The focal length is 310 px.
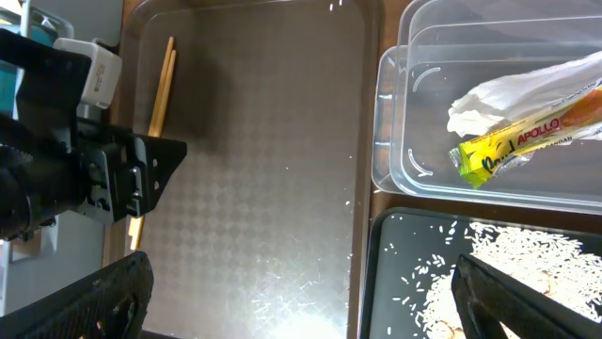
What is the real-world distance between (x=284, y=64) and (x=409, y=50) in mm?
125

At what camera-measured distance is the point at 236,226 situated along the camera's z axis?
33.3 centimetres

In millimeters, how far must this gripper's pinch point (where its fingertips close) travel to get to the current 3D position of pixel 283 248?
229

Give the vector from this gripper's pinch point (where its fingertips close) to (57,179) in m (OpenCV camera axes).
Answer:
(-0.168, -0.027, 0.117)

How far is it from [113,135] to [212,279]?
0.18m

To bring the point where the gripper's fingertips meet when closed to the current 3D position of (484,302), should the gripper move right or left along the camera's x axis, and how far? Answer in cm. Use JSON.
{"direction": "right", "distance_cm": 4.9}

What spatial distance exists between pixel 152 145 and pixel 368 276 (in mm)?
228

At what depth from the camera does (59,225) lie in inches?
12.91

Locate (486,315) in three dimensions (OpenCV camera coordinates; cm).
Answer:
(5.1, 4.0, 8.1)

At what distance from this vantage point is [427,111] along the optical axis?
286 millimetres

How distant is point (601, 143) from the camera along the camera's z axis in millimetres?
250

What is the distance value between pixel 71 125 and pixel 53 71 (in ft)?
0.12

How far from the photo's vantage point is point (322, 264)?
0.31 metres

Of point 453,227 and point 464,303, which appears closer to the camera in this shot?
point 464,303

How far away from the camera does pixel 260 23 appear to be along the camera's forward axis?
334mm

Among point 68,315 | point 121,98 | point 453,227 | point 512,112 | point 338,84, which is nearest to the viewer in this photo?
point 68,315

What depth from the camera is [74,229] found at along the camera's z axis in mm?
344

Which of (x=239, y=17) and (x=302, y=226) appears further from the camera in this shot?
(x=239, y=17)

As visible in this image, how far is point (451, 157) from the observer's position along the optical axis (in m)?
0.26

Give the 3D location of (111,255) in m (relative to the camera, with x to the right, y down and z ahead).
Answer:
(-0.230, 0.108, 0.373)

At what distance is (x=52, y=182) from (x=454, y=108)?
311 mm

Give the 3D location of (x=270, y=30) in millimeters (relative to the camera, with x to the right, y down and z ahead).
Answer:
(-30, -149, 330)

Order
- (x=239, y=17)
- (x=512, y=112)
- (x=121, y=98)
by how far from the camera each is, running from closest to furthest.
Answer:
1. (x=512, y=112)
2. (x=239, y=17)
3. (x=121, y=98)

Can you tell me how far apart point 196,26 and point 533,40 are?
13.45 inches

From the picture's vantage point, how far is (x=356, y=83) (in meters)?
0.30

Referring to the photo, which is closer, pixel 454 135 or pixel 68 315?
pixel 68 315

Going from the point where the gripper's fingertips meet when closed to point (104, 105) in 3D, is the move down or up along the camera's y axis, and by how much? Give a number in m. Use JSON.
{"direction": "up", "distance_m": 0.083}
